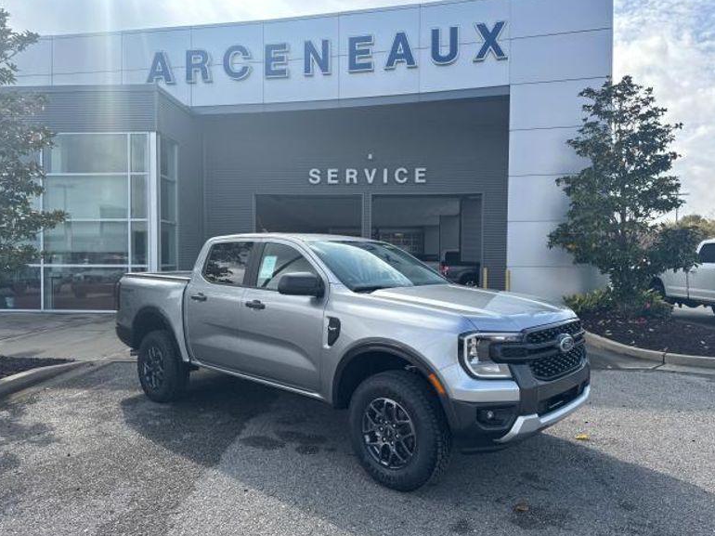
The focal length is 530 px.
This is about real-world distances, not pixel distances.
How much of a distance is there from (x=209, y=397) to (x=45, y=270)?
932 cm

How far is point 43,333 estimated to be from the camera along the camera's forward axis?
10.1 metres

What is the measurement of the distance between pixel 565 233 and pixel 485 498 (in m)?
8.54

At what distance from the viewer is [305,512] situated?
345cm

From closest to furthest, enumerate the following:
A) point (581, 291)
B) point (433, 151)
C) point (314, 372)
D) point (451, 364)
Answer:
point (451, 364), point (314, 372), point (581, 291), point (433, 151)

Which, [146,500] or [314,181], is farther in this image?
[314,181]

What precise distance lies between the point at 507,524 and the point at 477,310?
1.36 m

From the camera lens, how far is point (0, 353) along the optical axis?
325 inches

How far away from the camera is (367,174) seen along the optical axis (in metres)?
15.8

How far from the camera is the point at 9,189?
6727 mm

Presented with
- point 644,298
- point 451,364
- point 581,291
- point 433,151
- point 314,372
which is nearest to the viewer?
point 451,364

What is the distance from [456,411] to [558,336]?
39.1 inches

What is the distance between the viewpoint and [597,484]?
3.91 metres

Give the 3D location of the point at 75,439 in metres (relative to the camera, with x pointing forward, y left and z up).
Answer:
(4.72, 2.51, -1.53)

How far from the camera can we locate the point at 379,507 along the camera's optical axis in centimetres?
351

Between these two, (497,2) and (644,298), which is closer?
(644,298)

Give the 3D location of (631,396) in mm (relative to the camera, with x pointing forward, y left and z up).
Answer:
(6213, -3177, -1484)

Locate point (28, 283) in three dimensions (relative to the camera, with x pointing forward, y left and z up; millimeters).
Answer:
(13068, 8095, -387)

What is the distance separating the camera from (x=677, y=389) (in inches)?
256

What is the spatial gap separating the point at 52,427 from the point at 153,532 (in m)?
2.49

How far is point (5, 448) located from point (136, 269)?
8.85 metres

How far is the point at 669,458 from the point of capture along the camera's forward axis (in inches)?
173

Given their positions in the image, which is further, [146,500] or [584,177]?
[584,177]
